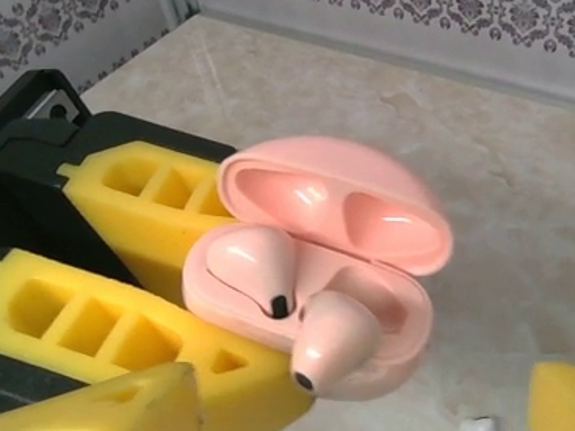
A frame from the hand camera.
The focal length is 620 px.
How about the earbud near (251, 259), does it exceed 4 centimetres across? Write 1 for yes and 0 for no.
=> 0
Between the pink case near (368, 228) and the earbud near (251, 259), what's the distance, in centimeters? A rough figure will do. Reply in plain English.
=> They're about 2 centimetres apart.
What's the depth of the earbud near (251, 259) in this frame, in centimeters? A rough figure will do. Reply in plain English.
=> The depth is 11 centimetres.
